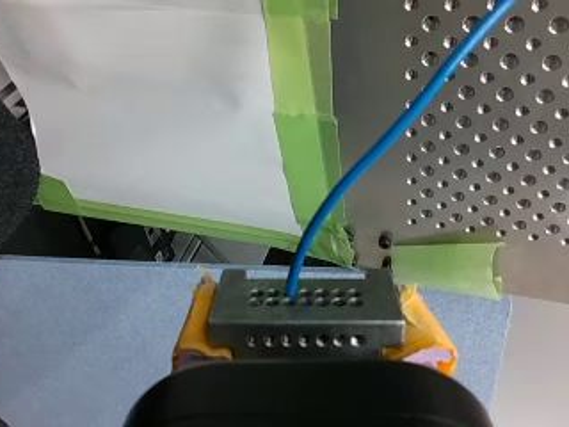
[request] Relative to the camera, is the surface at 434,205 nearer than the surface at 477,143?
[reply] nope
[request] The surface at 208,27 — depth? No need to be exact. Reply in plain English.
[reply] As far as I can tell, the surface at 208,27 is 13 in from the camera.
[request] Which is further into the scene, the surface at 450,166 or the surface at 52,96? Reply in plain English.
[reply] Of the pair the surface at 450,166 and the surface at 52,96, the one farther out is the surface at 52,96.
